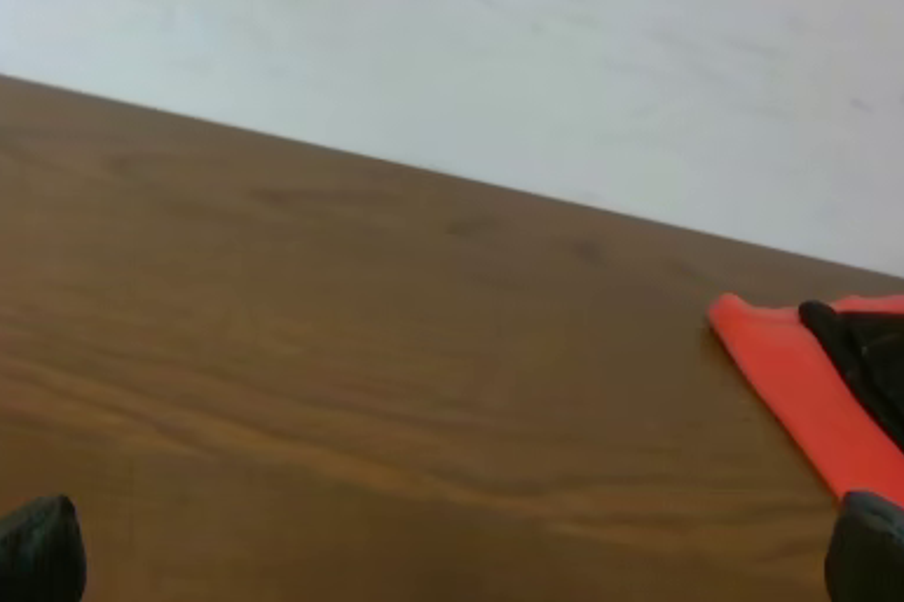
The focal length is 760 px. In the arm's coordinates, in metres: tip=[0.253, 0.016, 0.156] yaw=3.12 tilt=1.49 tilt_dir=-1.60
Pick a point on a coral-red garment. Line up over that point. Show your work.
Coral-red garment: at (860, 460)
Where the gripper would land: below the image
Offset right in the image ~ 0.247 m
Offset up in the image ~ 0.238 m
Image right, in the arm's axes = (cos(yaw), sin(yaw)) = (cos(3.12), sin(3.12)) = (-1.000, 0.022)
Image up, in the arm's axes = (-sin(yaw), cos(yaw)) = (-0.022, -1.000)
Move = offset right * image right + offset up * image up = 0.247 * (-1.000, 0.022) + 0.238 * (-0.022, -1.000) = (-0.252, -0.233) m
New position = tip + move = (0.253, 0.016) + (-0.252, -0.233) = (0.001, -0.217) m
Length of the move = sqrt((-0.252)**2 + (-0.233)**2) = 0.343 m
Lined up already (within 0.02 m)? 0.343 >= 0.02, so no
